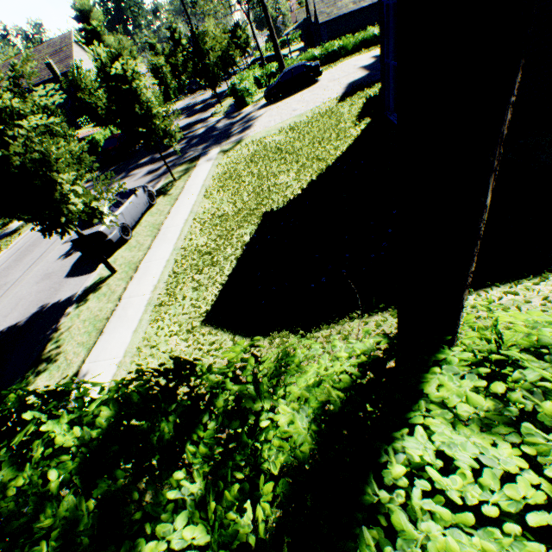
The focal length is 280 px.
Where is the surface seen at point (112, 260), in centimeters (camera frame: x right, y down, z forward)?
(-650, -60, 1098)

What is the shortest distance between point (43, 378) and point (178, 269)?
4.54 m

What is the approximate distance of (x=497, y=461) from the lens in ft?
5.00

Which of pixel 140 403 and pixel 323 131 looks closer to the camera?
pixel 140 403

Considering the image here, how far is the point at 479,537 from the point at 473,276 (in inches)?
189

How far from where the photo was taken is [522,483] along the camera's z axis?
1.43m

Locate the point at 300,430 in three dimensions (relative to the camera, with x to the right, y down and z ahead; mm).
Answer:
(180, 1134, 2021)

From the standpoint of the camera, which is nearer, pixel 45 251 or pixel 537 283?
pixel 537 283

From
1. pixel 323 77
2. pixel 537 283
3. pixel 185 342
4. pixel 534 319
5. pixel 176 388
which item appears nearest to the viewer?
pixel 534 319

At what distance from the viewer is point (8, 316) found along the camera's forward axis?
1038cm

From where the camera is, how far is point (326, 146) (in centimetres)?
1210

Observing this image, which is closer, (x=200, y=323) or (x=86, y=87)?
(x=200, y=323)

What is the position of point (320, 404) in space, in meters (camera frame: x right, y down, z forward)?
(0.33, 0.95, 2.04)

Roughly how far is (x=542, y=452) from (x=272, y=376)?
1.73m

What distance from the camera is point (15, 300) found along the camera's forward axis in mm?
11133

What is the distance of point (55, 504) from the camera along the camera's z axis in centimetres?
205

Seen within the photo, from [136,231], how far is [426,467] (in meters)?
13.3

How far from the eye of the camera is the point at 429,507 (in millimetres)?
1304

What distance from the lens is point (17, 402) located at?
9.92ft

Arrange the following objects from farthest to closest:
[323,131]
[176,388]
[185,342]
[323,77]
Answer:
1. [323,77]
2. [323,131]
3. [185,342]
4. [176,388]

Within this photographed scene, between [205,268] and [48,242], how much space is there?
11.7 m

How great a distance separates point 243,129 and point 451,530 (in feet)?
73.2

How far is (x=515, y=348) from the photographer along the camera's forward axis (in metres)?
2.48
